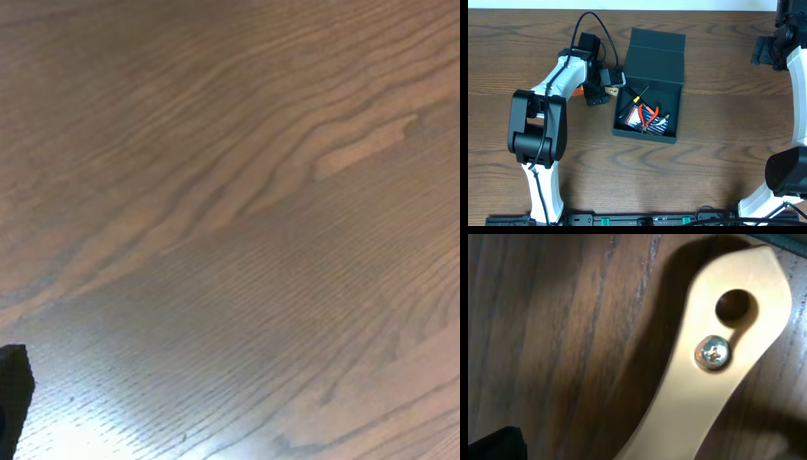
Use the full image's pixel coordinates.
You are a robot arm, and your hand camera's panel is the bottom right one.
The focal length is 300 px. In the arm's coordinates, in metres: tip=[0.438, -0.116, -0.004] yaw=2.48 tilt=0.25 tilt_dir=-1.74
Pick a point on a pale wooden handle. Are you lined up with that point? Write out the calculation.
Pale wooden handle: at (706, 386)
Spot straight below the gripper: (667, 445)
Error right in the picture ≈ 0.011 m
Error up in the picture ≈ 0.025 m
Picture right, in the arm's axes = (cos(yaw), sin(yaw)) = (cos(2.48), sin(2.48)) = (-0.789, 0.614)
Picture up, in the arm's axes = (-sin(yaw), cos(yaw)) = (-0.614, -0.789)
Move = error right × picture right + error up × picture up = 0.011 × (-0.789, 0.614) + 0.025 × (-0.614, -0.789) = (-0.024, -0.013) m
Goal = tip + move = (0.438, -0.116) + (-0.024, -0.013) = (0.414, -0.129) m
Distance to move = √((-0.024)² + (-0.013)²) = 0.027 m
Lined up (within 0.02 m)? 0.027 ≥ 0.02, so no
